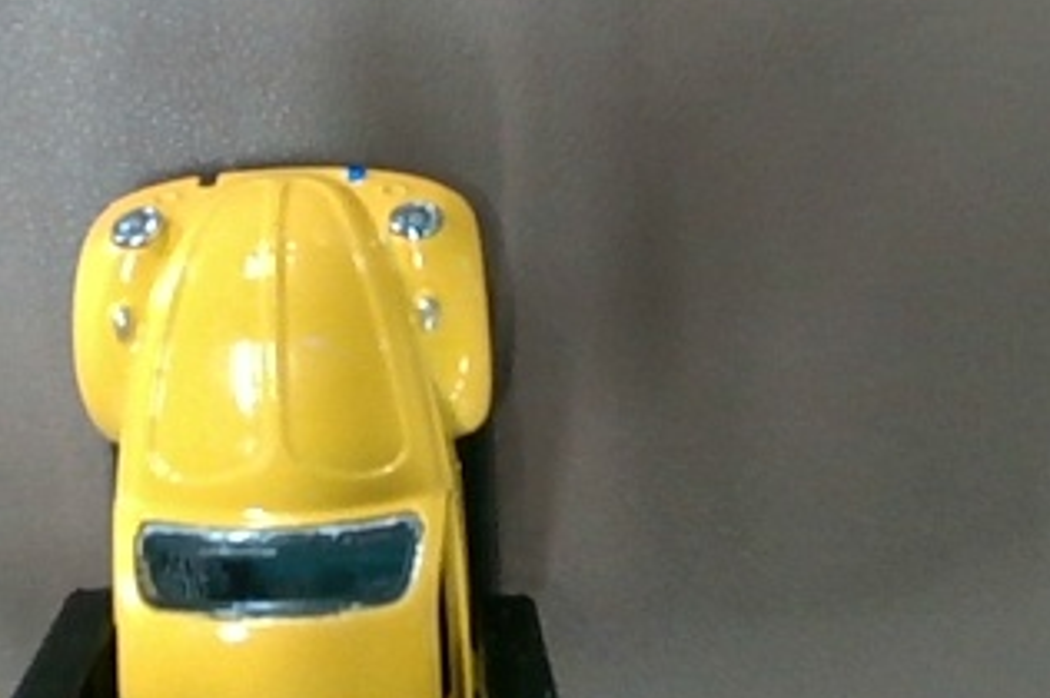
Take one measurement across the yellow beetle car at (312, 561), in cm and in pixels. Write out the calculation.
Physical size ≈ 3.7 cm
Endpoints: (116, 563), (465, 560)
Size in pixels = √((465 − 116)² + (563 − 560)²) = 349 px
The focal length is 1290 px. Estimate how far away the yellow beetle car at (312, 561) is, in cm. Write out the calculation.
Depth = focal length × physical size / size in pixels = 1290 × 3.7 / 349 = 13.7 cm
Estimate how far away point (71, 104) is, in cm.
15.2
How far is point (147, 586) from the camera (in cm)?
13.3
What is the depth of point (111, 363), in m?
0.144
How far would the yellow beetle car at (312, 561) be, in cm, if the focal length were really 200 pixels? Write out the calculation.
Depth = focal length × physical size / size in pixels = 200 × 3.7 / 349 = 2.1 cm
